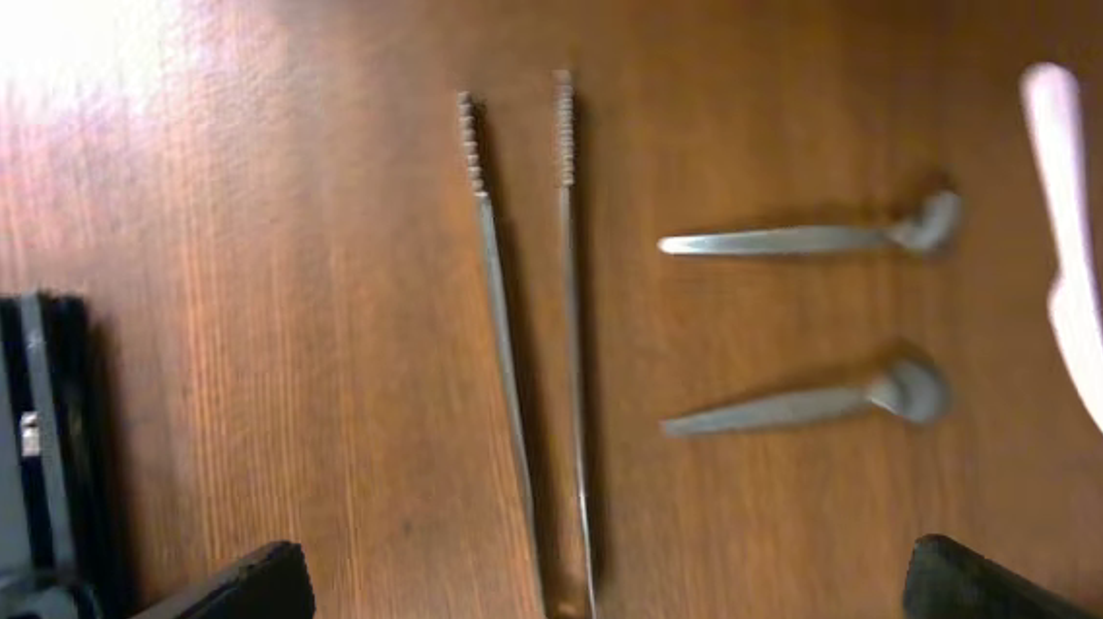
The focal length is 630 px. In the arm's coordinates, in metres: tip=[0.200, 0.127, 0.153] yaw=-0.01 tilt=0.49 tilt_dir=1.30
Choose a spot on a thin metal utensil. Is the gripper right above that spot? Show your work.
Thin metal utensil: pixel (919, 233)
Spot straight below the gripper: (557, 438)
Offset right in the picture ≈ 0.160 m
Offset up in the picture ≈ 0.091 m
Picture right, in the arm's axes = (cos(yaw), sin(yaw)) = (cos(-0.01), sin(-0.01)) = (1.000, -0.010)
Picture up, in the arm's axes = (-sin(yaw), cos(yaw)) = (0.010, 1.000)
Move = offset right × picture right + offset up × picture up = 0.160 × (1.000, -0.010) + 0.091 × (0.010, 1.000) = (0.161, 0.089) m
Goal = tip + move = (0.200, 0.127) + (0.161, 0.089) = (0.361, 0.216) m
Length of the move = √(0.161² + 0.089²) = 0.184 m
Lined up (within 0.02 m)? 0.184 ≥ 0.02, so no
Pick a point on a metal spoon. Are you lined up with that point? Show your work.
Metal spoon: pixel (907, 389)
Spot straight below the gripper: (557, 438)
Offset right in the picture ≈ 0.156 m
Offset up in the picture ≈ 0.021 m
Picture right, in the arm's axes = (cos(yaw), sin(yaw)) = (cos(-0.01), sin(-0.01)) = (1.000, -0.010)
Picture up, in the arm's axes = (-sin(yaw), cos(yaw)) = (0.010, 1.000)
Move = offset right × picture right + offset up × picture up = 0.156 × (1.000, -0.010) + 0.021 × (0.010, 1.000) = (0.156, 0.019) m
Goal = tip + move = (0.200, 0.127) + (0.156, 0.019) = (0.356, 0.146) m
Length of the move = √(0.156² + 0.019²) = 0.157 m
Lined up (within 0.02 m)? 0.157 ≥ 0.02, so no
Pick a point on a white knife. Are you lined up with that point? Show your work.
White knife: pixel (1049, 86)
Spot straight below the gripper: (557, 438)
Offset right in the picture ≈ 0.226 m
Offset up in the picture ≈ 0.161 m
Picture right, in the arm's axes = (cos(yaw), sin(yaw)) = (cos(-0.01), sin(-0.01)) = (1.000, -0.010)
Picture up, in the arm's axes = (-sin(yaw), cos(yaw)) = (0.010, 1.000)
Move = offset right × picture right + offset up × picture up = 0.226 × (1.000, -0.010) + 0.161 × (0.010, 1.000) = (0.228, 0.159) m
Goal = tip + move = (0.200, 0.127) + (0.228, 0.159) = (0.428, 0.286) m
Length of the move = √(0.228² + 0.159²) = 0.278 m
Lined up (within 0.02 m)? 0.278 ≥ 0.02, so no
